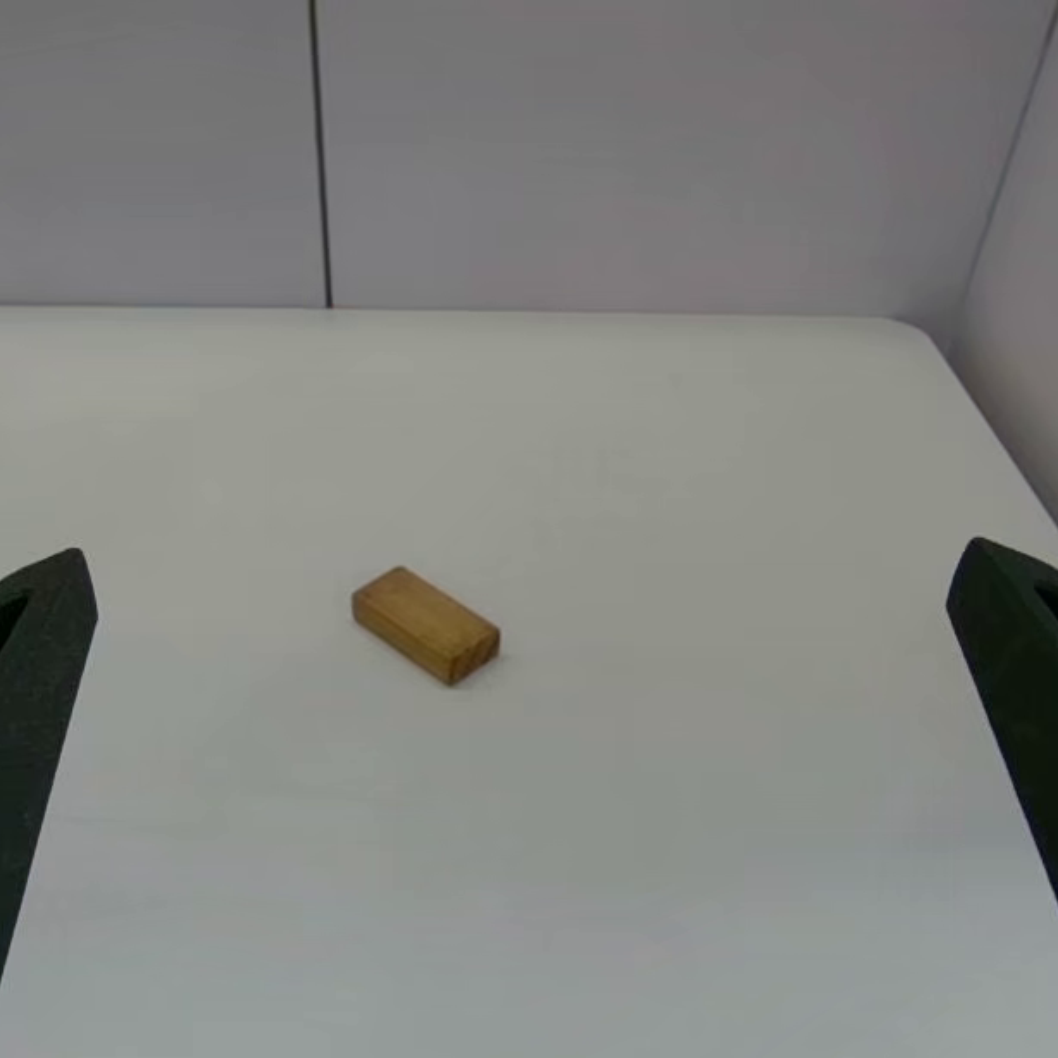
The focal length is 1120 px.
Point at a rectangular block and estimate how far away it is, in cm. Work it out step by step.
Pixel: (428, 624)
Endpoints: (364, 585), (485, 665)
Apparent size = √((485 − 364)² + (665 − 585)²) = 145 px
Actual size ≈ 6.1 cm
Distance from the camera = focal length × actual size ÷ apparent size = 1120 × 6.1 ÷ 145 = 47.1 cm
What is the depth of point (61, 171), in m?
0.65
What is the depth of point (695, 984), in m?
0.33
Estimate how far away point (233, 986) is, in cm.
33.4
